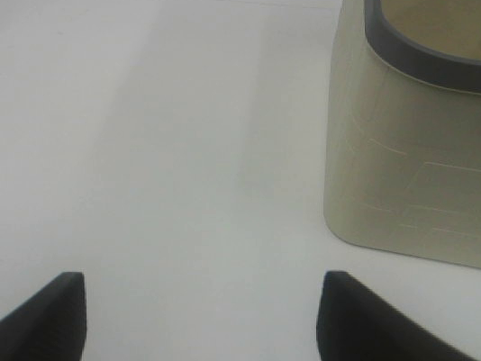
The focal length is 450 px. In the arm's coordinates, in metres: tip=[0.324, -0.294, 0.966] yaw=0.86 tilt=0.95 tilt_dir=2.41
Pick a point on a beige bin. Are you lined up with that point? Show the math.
Beige bin: at (409, 157)
Spot straight below the gripper: below the image
Error right in the image ~ 0.148 m
Error up in the image ~ 0.146 m
Image right, in the arm's axes = (cos(yaw), sin(yaw)) = (cos(0.86), sin(0.86)) = (0.652, 0.758)
Image up, in the arm's axes = (-sin(yaw), cos(yaw)) = (-0.758, 0.652)
Move = error right * image right + error up * image up = 0.148 * (0.652, 0.758) + 0.146 * (-0.758, 0.652) = (-0.014, 0.207) m
Goal = tip + move = (0.324, -0.294) + (-0.014, 0.207) = (0.310, -0.087) m
Distance to move = sqrt((-0.014)**2 + 0.207**2) = 0.207 m
Lined up (within 0.02 m)? 0.207 >= 0.02, so no
